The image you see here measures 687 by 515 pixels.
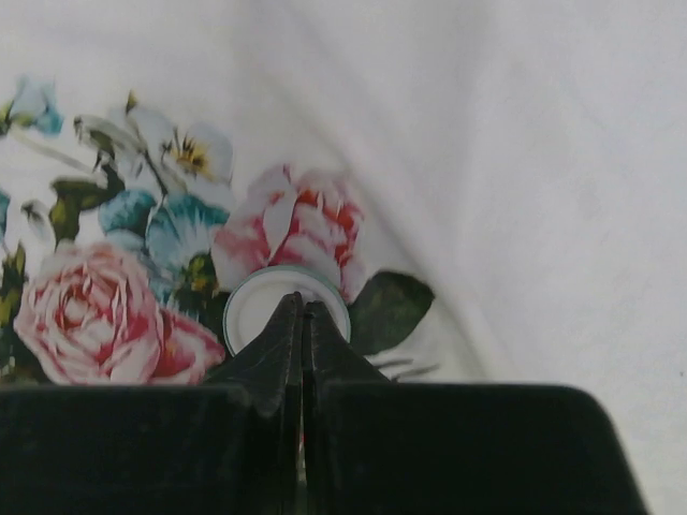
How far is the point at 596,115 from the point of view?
144mm

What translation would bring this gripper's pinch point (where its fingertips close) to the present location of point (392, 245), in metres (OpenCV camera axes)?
(0.029, -0.021, 0.003)

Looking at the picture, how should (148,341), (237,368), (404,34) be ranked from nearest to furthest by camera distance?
(237,368) < (404,34) < (148,341)

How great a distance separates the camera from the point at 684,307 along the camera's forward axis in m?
0.158

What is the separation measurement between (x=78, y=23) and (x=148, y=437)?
0.494ft

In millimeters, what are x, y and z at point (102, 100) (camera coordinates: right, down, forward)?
(-76, -50, 141)

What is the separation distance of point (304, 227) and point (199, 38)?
66 mm

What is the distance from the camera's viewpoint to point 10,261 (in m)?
0.153

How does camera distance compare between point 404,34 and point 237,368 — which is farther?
point 404,34

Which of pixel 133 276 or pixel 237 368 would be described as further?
pixel 133 276

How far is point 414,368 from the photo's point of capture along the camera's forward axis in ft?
0.531

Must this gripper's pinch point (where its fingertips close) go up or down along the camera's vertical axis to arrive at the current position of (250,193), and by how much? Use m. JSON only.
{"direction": "up", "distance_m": 0.038}

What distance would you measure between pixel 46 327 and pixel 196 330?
0.183 ft

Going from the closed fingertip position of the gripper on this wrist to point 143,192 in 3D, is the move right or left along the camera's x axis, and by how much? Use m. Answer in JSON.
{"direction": "left", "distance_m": 0.052}

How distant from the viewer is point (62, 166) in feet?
0.480

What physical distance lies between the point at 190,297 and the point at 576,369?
0.439ft

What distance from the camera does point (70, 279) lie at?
15.4 centimetres

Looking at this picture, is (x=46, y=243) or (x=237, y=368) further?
(x=46, y=243)

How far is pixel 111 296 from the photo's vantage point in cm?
15.6

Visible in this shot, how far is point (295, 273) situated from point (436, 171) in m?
0.055

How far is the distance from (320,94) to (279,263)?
0.180 ft

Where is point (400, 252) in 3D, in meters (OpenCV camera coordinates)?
(0.018, -0.002, 0.153)

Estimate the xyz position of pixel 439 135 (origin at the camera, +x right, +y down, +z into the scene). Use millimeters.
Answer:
(29, -37, 145)

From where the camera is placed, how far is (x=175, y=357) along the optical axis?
0.526 feet

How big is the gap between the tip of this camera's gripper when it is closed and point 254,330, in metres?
0.020

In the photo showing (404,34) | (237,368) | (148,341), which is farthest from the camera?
(148,341)

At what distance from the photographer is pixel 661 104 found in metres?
0.144
